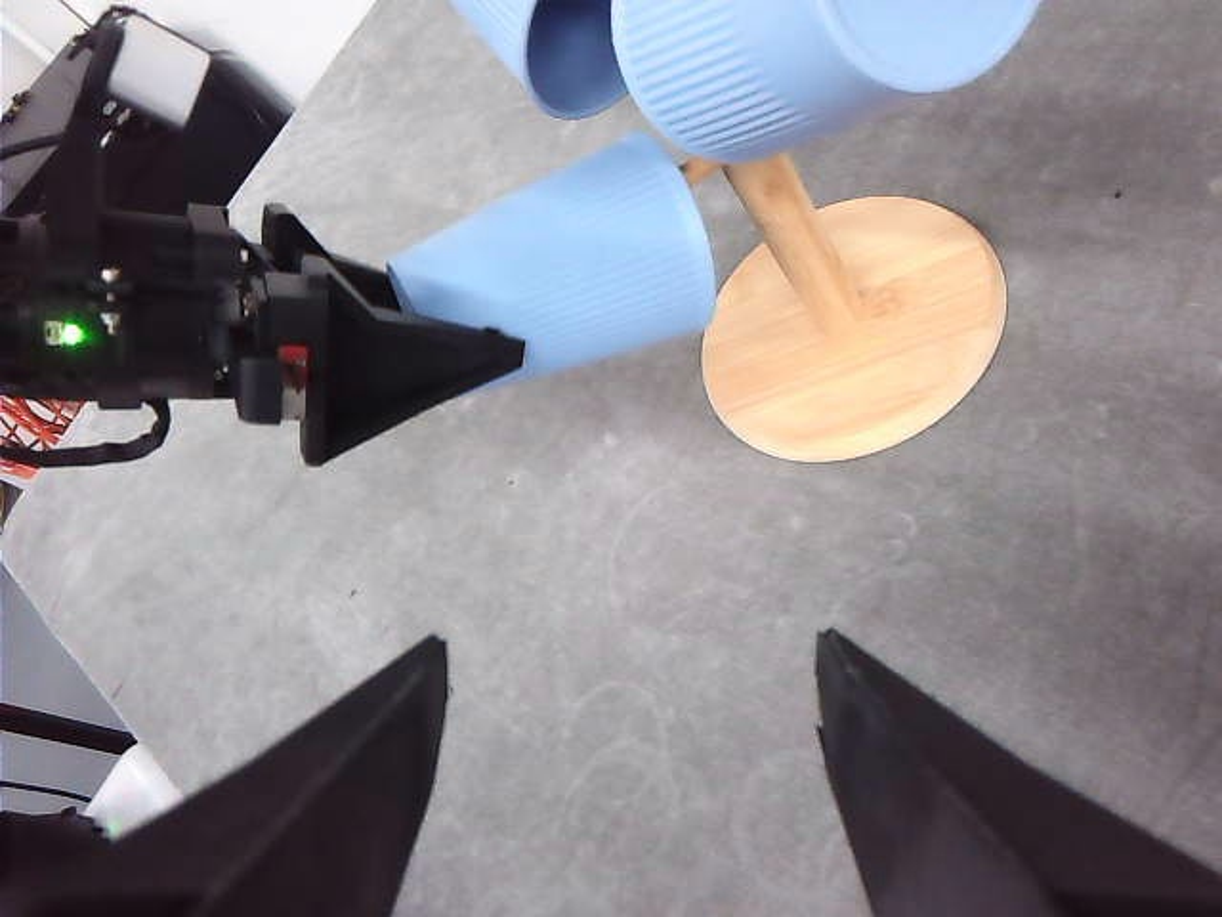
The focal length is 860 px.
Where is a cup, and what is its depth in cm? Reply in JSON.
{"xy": [739, 81], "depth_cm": 23.3}
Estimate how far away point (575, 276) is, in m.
0.312
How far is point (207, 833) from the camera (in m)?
0.075
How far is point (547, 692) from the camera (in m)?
0.426
